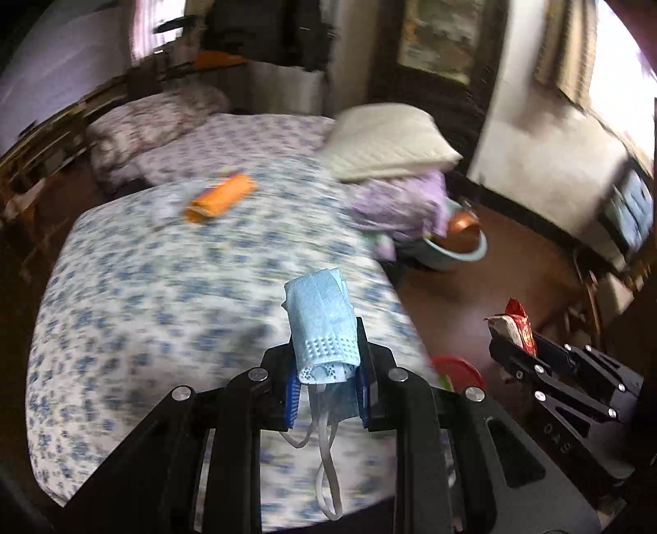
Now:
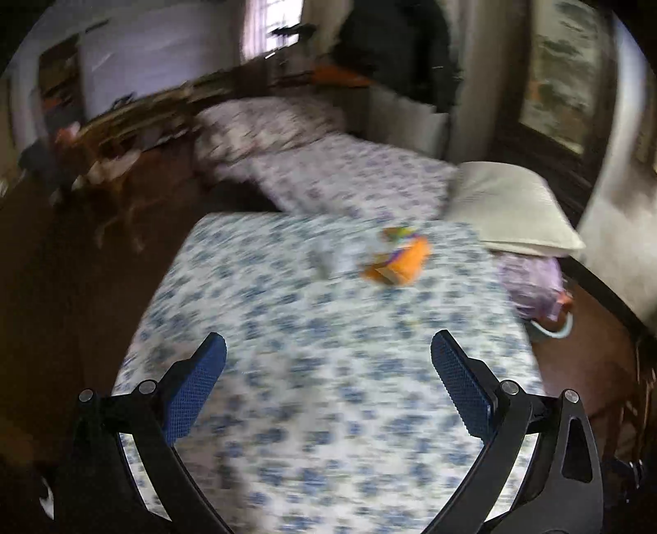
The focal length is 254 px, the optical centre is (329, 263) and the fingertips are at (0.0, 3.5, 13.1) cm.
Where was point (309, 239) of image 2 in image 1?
[153, 204]
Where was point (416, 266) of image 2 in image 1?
[231, 200]
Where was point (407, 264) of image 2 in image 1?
[215, 198]
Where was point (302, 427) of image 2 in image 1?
[129, 353]
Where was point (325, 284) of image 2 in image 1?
[156, 234]
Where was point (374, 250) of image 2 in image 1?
[191, 195]
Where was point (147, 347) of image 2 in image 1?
[43, 325]
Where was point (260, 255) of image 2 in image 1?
[116, 227]
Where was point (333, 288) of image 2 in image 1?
[162, 235]
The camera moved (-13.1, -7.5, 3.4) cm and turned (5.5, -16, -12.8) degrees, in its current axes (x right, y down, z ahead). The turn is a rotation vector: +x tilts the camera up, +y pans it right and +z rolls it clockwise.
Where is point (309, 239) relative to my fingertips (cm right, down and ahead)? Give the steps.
Match in image 1: (153, 204)
Lens distortion: too large to triangulate
Depth by eye ≈ 36.9 cm
Right of the camera = (x − centre x) × depth / focal length = (309 − 329) × 36.9 / 254 = -2.9 cm
Down from the camera = (y − centre y) × depth / focal length = (239 − 263) × 36.9 / 254 = -3.5 cm
From the fingertips = (right, down, depth) − fingertips = (-2.9, -3.5, 36.9) − (0.0, 3.5, 13.1) = (-2.9, -7.0, 23.8) cm
Between the fingers? no
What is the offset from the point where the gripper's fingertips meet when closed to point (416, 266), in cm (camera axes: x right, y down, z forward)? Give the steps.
Match in image 1: (231, 200)
Lens distortion: too large to triangulate
Depth by eye ≈ 30.6 cm
Right of the camera ≈ 10.9 cm
Down from the camera ≈ 0.4 cm
From the fingertips = (right, down, depth) − fingertips = (10.9, 0.4, 30.6) − (0.0, 3.5, 13.1) = (10.9, -3.1, 17.5) cm
Between the fingers? no
